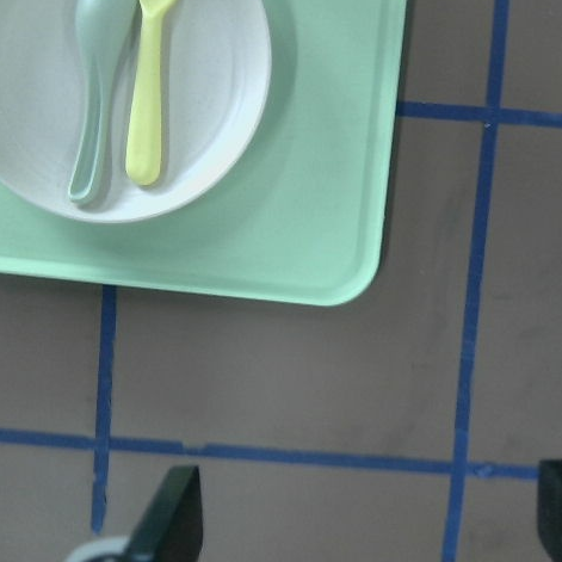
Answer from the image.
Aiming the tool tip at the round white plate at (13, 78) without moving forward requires 21.1 centimeters to the left and 16.4 centimeters up.
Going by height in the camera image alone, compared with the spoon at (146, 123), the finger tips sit lower.
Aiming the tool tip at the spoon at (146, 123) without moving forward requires 12.6 centimeters to the left and 13.5 centimeters up.
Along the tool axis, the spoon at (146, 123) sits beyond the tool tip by 20.2 centimeters.
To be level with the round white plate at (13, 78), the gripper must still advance 20.5 centimeters.
